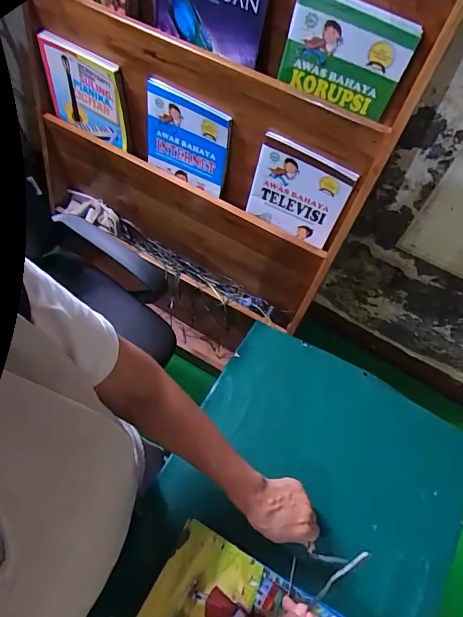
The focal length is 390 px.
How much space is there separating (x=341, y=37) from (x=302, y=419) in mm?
627

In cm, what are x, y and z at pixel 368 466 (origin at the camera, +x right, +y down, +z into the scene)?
(22.2, 25.8, 64.2)

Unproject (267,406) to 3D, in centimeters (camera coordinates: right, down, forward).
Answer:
(6.2, 17.1, 68.6)

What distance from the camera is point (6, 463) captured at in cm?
24.5

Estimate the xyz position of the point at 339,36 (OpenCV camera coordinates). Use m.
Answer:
(0.172, -0.432, 0.625)

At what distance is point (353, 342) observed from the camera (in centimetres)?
161.6

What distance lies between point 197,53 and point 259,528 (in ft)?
2.540

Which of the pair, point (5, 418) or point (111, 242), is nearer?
point (5, 418)

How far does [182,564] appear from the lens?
1.654 feet

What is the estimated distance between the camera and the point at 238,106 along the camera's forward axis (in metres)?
0.755

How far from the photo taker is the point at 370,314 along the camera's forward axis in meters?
1.269

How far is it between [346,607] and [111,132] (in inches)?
41.36

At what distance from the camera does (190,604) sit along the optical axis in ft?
1.594

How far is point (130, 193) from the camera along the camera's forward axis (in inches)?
42.85

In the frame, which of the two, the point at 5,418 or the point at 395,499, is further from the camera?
the point at 395,499

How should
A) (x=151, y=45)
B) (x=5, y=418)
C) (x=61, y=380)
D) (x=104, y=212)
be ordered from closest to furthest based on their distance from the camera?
(x=5, y=418), (x=61, y=380), (x=151, y=45), (x=104, y=212)

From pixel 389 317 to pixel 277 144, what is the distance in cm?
70.1

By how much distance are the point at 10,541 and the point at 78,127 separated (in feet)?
3.208

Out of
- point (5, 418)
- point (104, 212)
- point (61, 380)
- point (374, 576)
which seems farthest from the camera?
point (104, 212)

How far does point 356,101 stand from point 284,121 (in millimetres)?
129

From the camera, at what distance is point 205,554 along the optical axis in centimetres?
51.0

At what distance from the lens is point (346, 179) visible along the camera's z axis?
0.756m

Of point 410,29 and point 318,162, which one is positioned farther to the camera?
point 318,162
